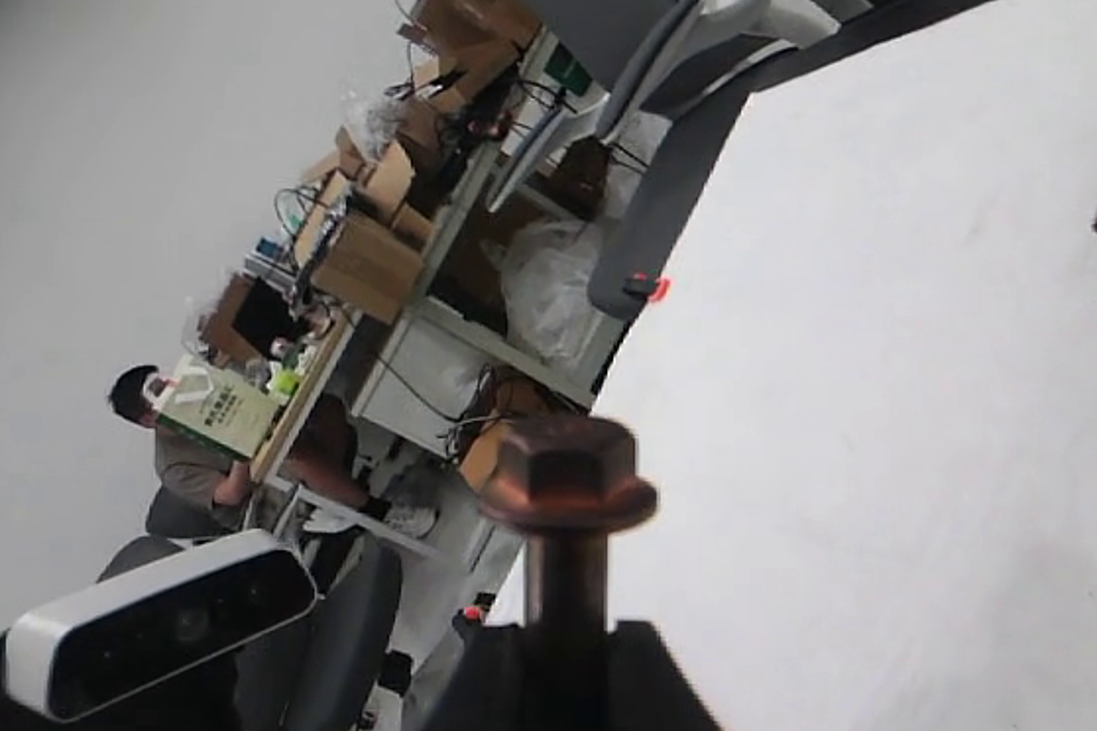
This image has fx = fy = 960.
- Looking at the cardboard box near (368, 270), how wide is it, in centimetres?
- Approximately 18.8 centimetres
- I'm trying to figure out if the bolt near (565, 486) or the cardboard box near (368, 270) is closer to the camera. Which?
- The bolt
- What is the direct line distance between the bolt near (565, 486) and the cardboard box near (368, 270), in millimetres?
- Approximately 2024 millimetres
